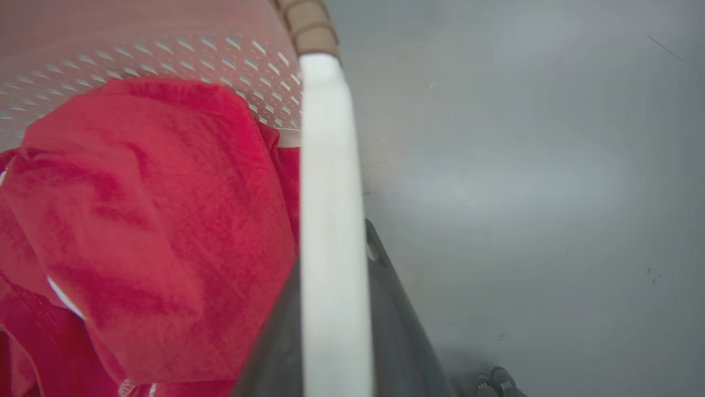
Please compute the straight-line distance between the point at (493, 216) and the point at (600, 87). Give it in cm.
17.8 cm.
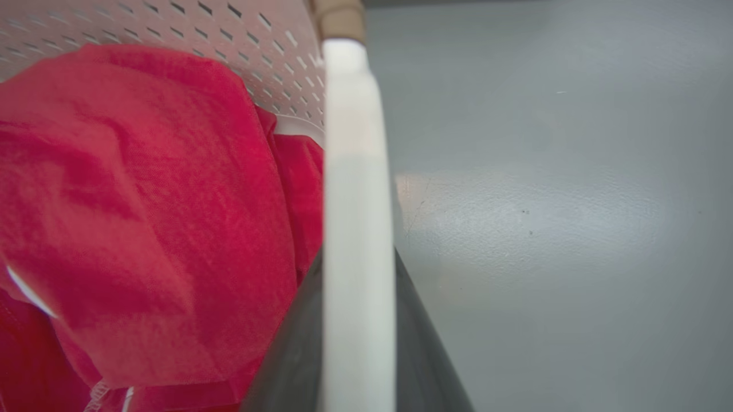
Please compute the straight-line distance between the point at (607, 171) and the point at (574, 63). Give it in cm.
7.3 cm.
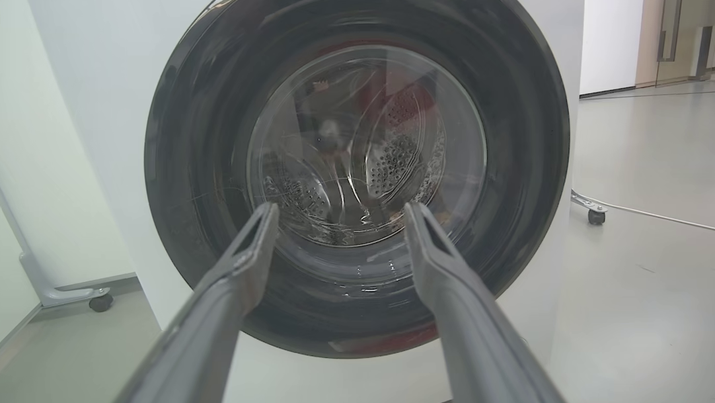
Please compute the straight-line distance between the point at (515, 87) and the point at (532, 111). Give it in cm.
4.0 cm.
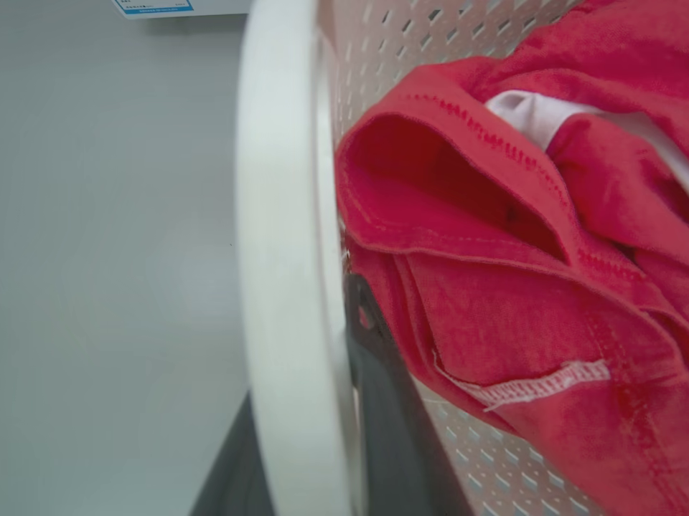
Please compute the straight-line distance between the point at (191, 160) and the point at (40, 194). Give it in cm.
12.6 cm.
